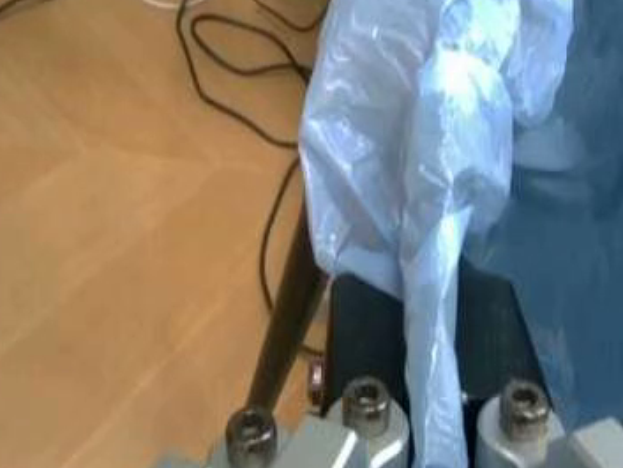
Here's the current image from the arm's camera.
What distance separates pixel x=122, y=198 from the camera? Give it in inches. Answer: I'd say 34.1 inches.
the depth at pixel x=140, y=87? Give it in inches. Answer: About 38.4 inches.
Compute the depth of pixel x=189, y=430 in camera coordinates. Give it in inches. Answer: I'd say 28.7 inches.
Roughly how far is pixel x=122, y=198 from pixel x=249, y=173 in the actual scene? Give it in inches. Answer: Somewhere around 7.7 inches.
What's the depth to pixel x=92, y=78? Give it in inches. Answer: 37.8 inches from the camera.
What's the camera's distance to pixel x=113, y=276? Give it in inches. Answer: 31.7 inches from the camera.
Is pixel x=249, y=173 or is pixel x=67, y=309 the farther one from the camera? Answer: pixel x=249, y=173
